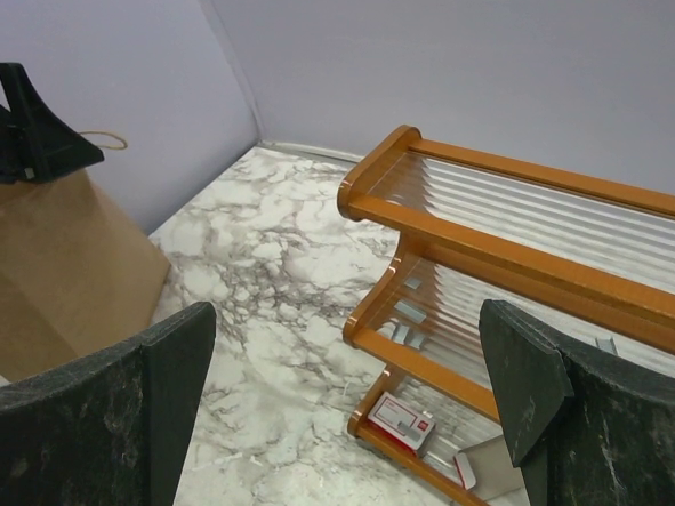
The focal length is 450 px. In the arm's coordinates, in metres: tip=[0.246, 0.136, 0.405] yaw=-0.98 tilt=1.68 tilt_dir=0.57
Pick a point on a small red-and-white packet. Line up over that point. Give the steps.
Small red-and-white packet: at (402, 422)
Where the gripper would land: below the picture
Error right in the picture: about -0.017 m
Error up in the picture: about 0.131 m
Picture right, in the arm's axes = (cos(yaw), sin(yaw)) = (cos(-0.98), sin(-0.98)) = (0.557, -0.830)
Picture up, in the arm's axes = (-sin(yaw), cos(yaw)) = (0.830, 0.557)
Move = error right * picture right + error up * picture up = -0.017 * (0.557, -0.830) + 0.131 * (0.830, 0.557) = (0.099, 0.087) m
Goal = tip + move = (0.246, 0.136) + (0.099, 0.087) = (0.345, 0.223) m
Length of the move = sqrt(0.099^2 + 0.087^2) = 0.132 m
Lined up before the move (within 0.02 m)? 0.132 >= 0.02, so no
